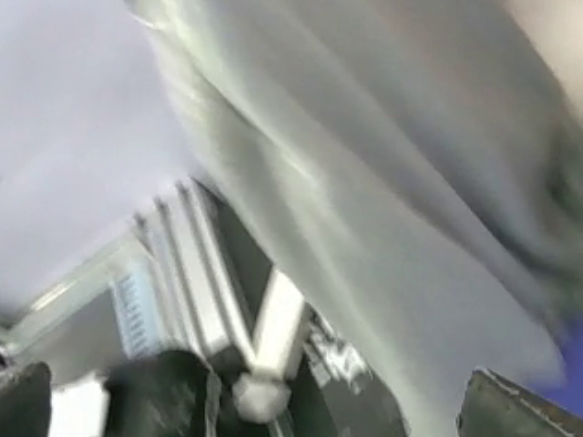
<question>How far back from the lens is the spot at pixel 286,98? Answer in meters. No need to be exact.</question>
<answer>0.25</answer>
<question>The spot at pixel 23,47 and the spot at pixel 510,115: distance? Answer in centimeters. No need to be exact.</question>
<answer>41</answer>
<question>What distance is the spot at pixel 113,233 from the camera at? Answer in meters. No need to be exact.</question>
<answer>0.79</answer>
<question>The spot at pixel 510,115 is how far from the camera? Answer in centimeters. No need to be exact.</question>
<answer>44</answer>
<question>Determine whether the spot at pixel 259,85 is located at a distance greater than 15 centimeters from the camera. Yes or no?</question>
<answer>Yes</answer>
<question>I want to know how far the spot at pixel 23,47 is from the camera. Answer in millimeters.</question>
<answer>616</answer>
